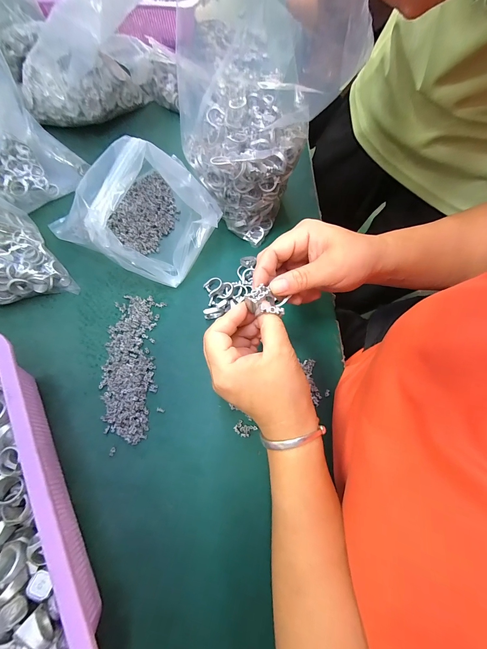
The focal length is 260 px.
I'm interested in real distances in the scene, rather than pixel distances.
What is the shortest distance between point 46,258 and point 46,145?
0.208m

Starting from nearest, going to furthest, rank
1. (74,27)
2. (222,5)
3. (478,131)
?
(478,131), (74,27), (222,5)

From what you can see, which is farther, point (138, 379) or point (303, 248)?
point (138, 379)

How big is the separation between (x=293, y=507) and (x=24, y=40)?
2.293 ft

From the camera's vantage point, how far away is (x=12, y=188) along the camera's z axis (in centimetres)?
36.5

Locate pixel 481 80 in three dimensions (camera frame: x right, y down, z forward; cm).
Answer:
(22.2, -22.7, 24.2)

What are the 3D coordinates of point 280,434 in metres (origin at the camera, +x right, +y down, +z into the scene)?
(0.028, 0.082, 0.193)

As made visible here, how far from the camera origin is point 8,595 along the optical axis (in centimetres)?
20.6

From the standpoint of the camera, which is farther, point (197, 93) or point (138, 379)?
point (197, 93)

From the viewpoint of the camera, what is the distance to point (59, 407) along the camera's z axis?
11.42 inches

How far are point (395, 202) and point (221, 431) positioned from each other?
0.439 m

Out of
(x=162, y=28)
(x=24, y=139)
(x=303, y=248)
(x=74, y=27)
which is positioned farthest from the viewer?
(x=162, y=28)

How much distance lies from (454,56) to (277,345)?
1.029 ft

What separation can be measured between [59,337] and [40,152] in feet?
0.990

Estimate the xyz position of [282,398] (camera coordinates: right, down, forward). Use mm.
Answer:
(28, 54, 188)

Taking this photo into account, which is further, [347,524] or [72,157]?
[72,157]

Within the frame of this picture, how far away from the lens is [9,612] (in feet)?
0.665

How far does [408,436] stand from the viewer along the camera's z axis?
0.172m

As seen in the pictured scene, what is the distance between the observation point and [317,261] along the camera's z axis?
22.2cm

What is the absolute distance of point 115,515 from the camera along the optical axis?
260 mm

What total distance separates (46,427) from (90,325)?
12.0 cm

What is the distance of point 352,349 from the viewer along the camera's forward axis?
1.425 ft

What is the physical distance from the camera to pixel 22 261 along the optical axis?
311mm
